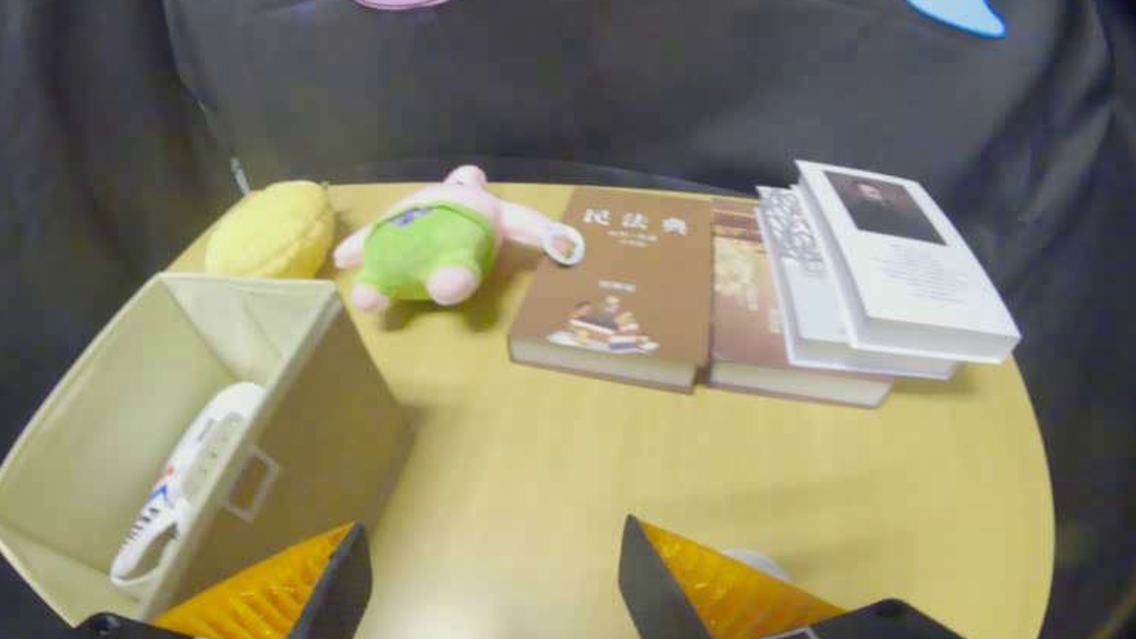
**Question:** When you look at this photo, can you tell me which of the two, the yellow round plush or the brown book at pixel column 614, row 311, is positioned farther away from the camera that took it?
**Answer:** the yellow round plush

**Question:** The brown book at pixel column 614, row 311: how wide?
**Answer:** 6.6in

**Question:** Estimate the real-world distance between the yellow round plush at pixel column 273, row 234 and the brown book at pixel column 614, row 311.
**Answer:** 15.0in

